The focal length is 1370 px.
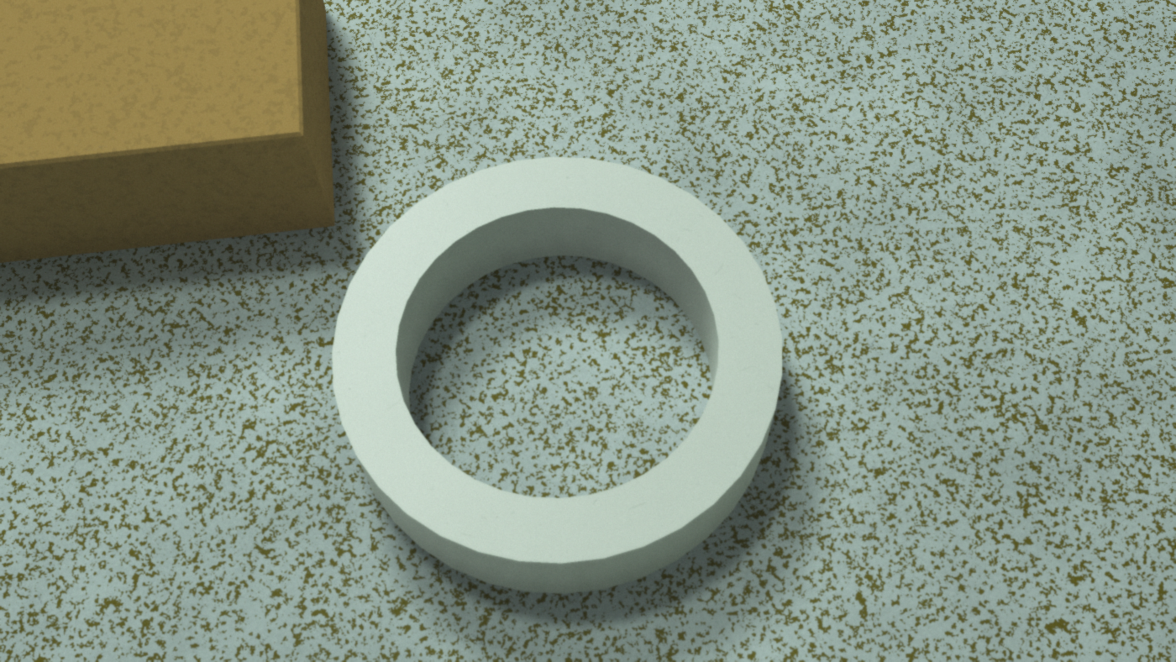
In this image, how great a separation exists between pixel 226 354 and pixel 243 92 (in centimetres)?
6.7

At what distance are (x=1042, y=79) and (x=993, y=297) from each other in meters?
0.07

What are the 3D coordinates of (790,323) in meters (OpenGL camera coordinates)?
(0.052, 0.002, -0.350)

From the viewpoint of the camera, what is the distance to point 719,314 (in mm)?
324

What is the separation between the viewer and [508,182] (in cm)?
34.2

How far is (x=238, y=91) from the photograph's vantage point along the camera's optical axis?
33.2 centimetres

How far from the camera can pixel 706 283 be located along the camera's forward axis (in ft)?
1.08

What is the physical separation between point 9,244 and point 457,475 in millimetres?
140

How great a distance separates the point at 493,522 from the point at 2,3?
18.4 cm

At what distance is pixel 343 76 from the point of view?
38.7cm

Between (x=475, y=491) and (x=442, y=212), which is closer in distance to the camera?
(x=475, y=491)

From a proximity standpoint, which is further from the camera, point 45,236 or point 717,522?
point 45,236

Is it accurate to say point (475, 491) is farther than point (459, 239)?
No

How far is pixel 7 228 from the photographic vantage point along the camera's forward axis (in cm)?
34.7

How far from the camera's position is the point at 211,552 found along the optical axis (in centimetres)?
32.5

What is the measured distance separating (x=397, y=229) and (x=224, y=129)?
0.155ft

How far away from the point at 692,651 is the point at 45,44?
0.22m

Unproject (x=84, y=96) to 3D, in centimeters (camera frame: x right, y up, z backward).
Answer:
(-12.2, 5.7, -33.2)

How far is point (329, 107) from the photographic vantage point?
38.1 centimetres

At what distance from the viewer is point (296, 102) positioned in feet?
1.08

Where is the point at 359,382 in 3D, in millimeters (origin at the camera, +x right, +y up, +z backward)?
(-53, -12, -318)
